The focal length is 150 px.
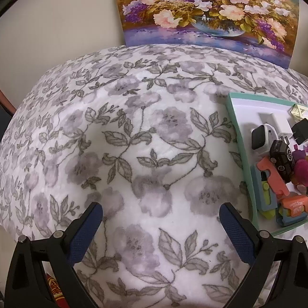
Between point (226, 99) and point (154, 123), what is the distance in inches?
5.75

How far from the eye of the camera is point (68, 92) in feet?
1.105

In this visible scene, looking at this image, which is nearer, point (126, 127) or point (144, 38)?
point (126, 127)

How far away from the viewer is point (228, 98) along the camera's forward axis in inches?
8.17

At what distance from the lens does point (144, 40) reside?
0.379 m

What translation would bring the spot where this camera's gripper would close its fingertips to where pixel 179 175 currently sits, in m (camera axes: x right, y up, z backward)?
(0.029, 0.014, -0.066)

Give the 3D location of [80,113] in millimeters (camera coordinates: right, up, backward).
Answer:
(-159, 88, -280)

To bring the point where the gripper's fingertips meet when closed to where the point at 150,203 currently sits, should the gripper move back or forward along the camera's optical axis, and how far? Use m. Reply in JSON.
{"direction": "forward", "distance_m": 0.055}

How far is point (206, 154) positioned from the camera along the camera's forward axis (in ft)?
0.654

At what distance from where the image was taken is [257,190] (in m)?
0.148

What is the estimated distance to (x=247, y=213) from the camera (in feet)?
0.506

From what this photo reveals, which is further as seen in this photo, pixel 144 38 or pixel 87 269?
pixel 144 38

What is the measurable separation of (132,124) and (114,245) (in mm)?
191

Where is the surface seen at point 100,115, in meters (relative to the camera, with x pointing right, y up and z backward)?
(-0.106, 0.078, -0.267)

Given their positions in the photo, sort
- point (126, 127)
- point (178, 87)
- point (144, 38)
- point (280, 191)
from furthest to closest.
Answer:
1. point (144, 38)
2. point (178, 87)
3. point (126, 127)
4. point (280, 191)

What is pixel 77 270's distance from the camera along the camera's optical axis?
0.147 meters

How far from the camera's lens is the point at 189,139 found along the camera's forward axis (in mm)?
215

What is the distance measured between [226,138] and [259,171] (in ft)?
0.243

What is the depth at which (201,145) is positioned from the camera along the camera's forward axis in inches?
8.16

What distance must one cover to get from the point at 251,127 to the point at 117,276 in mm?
310

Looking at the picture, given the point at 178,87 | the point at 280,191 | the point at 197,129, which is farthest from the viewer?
the point at 178,87

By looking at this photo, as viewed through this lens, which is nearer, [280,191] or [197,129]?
[280,191]

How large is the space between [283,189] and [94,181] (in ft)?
0.914

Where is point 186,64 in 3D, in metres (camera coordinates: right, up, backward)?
(0.073, 0.209, -0.286)

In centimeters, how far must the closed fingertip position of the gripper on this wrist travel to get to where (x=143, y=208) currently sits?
6.3

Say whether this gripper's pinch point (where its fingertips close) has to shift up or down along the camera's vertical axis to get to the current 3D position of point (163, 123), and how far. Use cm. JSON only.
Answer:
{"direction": "up", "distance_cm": 9.3}

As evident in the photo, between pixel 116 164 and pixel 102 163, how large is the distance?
23 mm
